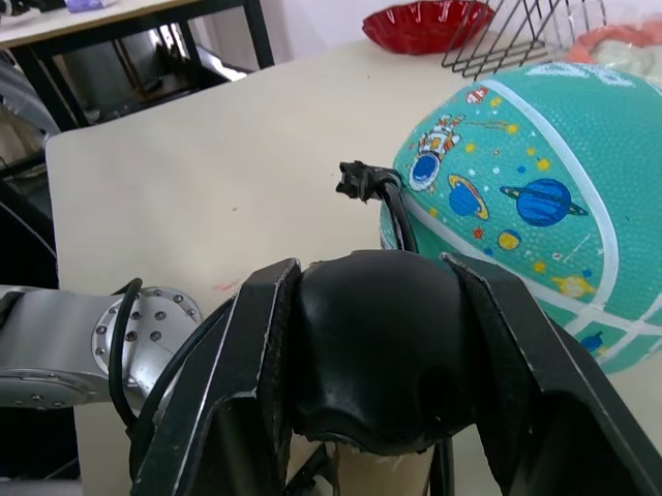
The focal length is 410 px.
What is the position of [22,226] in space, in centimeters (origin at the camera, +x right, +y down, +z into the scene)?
(-54.9, -3.7, 71.7)

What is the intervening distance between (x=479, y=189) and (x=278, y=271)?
0.418 ft

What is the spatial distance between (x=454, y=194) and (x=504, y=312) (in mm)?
130

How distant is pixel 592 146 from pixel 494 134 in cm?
4.0

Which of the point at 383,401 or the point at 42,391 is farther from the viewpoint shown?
the point at 42,391

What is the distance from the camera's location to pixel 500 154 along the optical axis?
181 millimetres

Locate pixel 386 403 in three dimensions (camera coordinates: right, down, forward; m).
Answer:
(0.009, 0.025, 0.064)

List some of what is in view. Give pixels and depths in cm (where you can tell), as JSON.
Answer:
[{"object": "black handle", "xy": [379, 342], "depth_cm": 6.8}, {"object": "small black fitting", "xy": [357, 185]}]

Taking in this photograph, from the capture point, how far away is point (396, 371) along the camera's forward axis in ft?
0.216

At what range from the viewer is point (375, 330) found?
0.229ft

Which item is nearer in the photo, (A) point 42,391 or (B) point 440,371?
(B) point 440,371

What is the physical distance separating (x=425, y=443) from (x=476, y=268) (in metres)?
0.035

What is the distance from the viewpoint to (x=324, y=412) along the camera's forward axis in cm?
6.6

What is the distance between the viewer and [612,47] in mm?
493

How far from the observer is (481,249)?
18.0cm

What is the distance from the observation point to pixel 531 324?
0.210 ft

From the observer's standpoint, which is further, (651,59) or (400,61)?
(400,61)

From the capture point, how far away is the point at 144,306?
8.78 inches
